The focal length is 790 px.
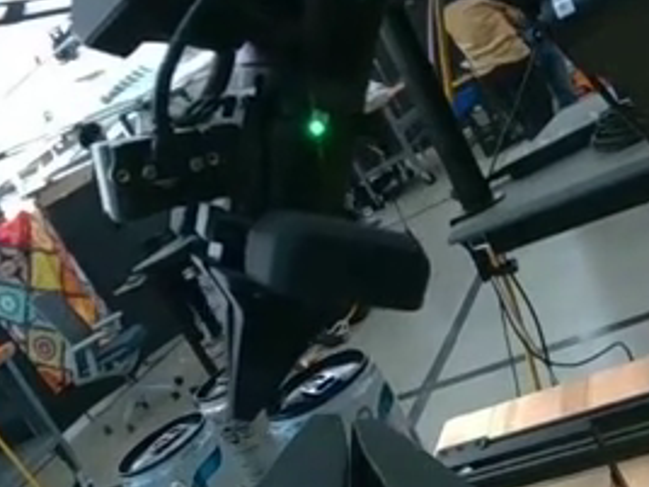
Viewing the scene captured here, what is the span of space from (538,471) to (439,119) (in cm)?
59.6

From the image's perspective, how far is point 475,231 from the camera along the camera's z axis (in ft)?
3.769

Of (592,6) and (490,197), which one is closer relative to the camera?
(592,6)

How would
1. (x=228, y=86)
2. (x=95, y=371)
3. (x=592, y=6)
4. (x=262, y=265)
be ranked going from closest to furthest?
1. (x=262, y=265)
2. (x=228, y=86)
3. (x=592, y=6)
4. (x=95, y=371)

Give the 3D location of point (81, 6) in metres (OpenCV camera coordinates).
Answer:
(-0.095, -0.091, 0.306)

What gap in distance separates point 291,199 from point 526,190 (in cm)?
89.9

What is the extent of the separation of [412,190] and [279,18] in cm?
520.7

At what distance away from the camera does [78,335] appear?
4.948 meters

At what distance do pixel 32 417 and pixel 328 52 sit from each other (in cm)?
444.8

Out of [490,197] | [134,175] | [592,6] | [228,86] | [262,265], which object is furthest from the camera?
[490,197]

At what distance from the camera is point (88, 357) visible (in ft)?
16.212

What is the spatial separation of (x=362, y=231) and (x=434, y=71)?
946 mm

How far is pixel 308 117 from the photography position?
32.7 centimetres

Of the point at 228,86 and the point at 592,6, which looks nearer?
the point at 228,86

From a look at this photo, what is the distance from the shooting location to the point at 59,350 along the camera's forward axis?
16.097 ft

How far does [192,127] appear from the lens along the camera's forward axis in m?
0.315

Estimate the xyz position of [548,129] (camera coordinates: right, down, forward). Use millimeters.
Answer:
(371, -187, 1354)

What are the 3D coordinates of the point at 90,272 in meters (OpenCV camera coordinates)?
(-1.510, 0.189, 4.975)

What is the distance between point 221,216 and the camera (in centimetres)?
33.7

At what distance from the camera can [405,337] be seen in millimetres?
3914

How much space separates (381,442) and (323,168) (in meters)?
0.242

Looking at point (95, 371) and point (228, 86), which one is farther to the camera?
point (95, 371)

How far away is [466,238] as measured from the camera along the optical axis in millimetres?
1161
